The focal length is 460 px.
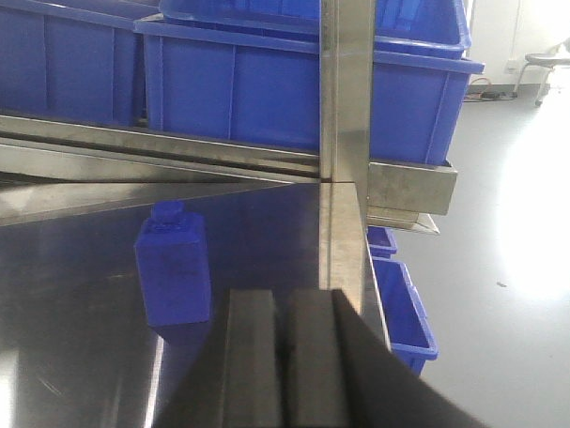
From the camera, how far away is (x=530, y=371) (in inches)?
52.91

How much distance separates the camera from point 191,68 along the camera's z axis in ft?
2.05

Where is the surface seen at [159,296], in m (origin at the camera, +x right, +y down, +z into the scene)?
(-0.089, 0.058, 0.334)

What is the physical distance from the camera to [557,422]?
1189mm

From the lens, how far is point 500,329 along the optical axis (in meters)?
1.51

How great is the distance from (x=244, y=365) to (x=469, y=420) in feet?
0.12

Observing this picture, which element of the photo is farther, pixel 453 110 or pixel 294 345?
pixel 453 110

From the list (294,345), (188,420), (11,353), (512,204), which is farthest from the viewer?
(512,204)

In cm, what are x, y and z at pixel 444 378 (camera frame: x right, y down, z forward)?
(44.1, 45.5, 132.2)

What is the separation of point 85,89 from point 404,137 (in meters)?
0.47

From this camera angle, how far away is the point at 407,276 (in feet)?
3.79

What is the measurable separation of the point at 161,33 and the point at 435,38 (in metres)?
0.41

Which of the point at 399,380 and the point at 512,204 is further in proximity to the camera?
the point at 512,204

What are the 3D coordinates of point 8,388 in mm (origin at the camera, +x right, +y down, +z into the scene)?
(-169, 107, 293)

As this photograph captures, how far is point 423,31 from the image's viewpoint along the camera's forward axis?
794mm

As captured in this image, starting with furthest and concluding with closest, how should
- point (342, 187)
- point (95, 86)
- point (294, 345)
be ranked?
point (95, 86) → point (342, 187) → point (294, 345)

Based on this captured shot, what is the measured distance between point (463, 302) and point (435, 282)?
14.0 cm

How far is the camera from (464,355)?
140.5 cm

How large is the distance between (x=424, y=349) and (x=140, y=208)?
0.63 metres

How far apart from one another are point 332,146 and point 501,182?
2.37 meters

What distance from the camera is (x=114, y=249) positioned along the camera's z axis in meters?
0.46

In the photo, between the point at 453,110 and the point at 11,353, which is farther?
the point at 453,110

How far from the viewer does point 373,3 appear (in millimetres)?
510
